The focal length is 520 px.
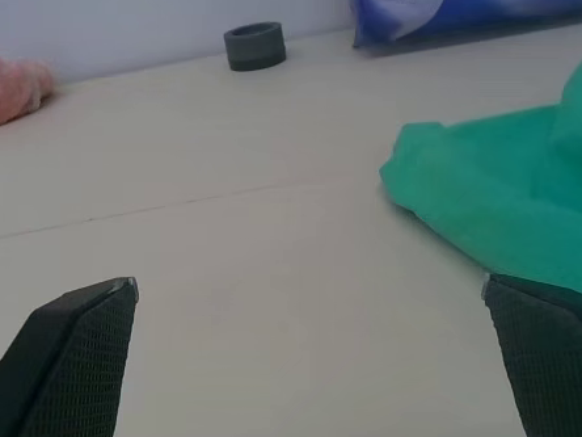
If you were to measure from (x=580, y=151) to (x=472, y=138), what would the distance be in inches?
2.84

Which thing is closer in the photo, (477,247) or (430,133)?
(477,247)

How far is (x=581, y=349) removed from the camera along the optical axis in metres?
0.07

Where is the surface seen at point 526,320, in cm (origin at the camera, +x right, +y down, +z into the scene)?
(4.0, 1.8, 8.8)

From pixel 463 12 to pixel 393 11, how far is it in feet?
0.21

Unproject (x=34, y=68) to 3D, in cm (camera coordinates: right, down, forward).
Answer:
(-28.4, -16.6, 56.6)

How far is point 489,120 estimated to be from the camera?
30.1 centimetres

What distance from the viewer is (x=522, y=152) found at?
26.6cm

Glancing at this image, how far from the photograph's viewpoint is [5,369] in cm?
6.4

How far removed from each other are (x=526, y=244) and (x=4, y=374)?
7.25 inches

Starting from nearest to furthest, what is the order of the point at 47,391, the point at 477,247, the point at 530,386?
the point at 47,391, the point at 530,386, the point at 477,247

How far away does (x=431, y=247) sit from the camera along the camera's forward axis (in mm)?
239

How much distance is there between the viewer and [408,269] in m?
0.23

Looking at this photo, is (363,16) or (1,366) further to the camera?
(363,16)

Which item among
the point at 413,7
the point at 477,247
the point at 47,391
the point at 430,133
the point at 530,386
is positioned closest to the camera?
the point at 47,391

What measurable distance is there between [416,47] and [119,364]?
49.1 cm

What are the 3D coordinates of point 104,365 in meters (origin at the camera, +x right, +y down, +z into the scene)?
(-0.030, 0.024, 0.082)

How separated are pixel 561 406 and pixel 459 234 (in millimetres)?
150

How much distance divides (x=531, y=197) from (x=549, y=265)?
53 mm

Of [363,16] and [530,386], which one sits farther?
[363,16]

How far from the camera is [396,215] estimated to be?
266 mm

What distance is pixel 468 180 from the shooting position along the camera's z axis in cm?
23.5

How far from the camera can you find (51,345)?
0.07m
